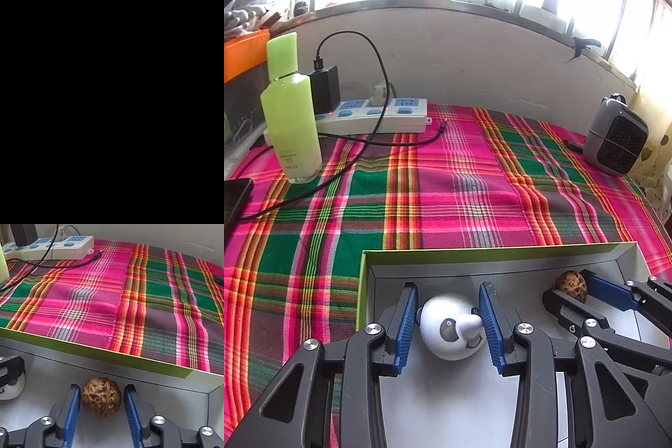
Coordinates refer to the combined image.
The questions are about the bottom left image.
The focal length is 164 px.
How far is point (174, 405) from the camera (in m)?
0.12
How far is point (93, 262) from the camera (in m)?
0.26
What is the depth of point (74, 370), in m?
0.14
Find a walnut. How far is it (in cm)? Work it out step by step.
Pixel: (101, 397)
Opposite edges: (81, 397), (121, 397)
Apparent size = 121 − 81 = 40 px
Real size ≈ 2.8 cm
Distance from the camera = focal length × real size ÷ apparent size = 164 × 2.8 ÷ 40 = 11.5 cm
